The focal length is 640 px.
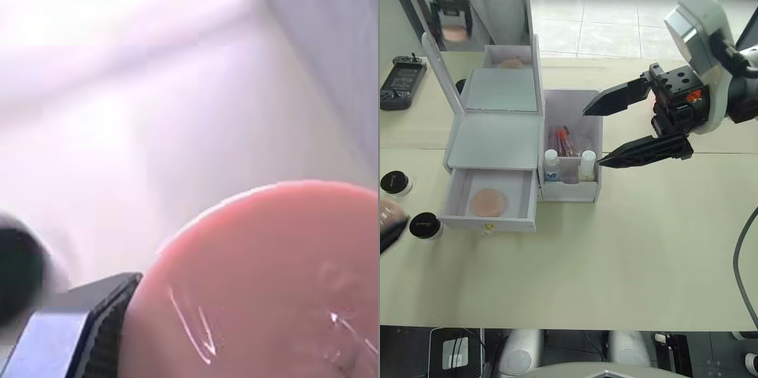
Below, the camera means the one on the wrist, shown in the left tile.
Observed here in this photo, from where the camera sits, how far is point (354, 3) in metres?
0.198

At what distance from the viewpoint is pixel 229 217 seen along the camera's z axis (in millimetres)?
86

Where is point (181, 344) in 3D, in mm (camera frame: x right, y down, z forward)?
(-1, 20, 80)

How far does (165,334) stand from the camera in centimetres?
8.1

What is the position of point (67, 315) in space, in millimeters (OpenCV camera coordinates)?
(-15, 16, 80)

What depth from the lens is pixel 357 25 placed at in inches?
7.99

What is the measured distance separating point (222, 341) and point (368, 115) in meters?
0.167

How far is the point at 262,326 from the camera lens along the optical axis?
0.262 feet

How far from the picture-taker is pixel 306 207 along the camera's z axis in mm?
85

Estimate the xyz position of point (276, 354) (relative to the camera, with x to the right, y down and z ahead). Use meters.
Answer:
(0.011, 0.021, 0.079)

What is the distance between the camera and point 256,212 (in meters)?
0.085

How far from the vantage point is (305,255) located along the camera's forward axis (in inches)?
3.24

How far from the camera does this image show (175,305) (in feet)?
0.270
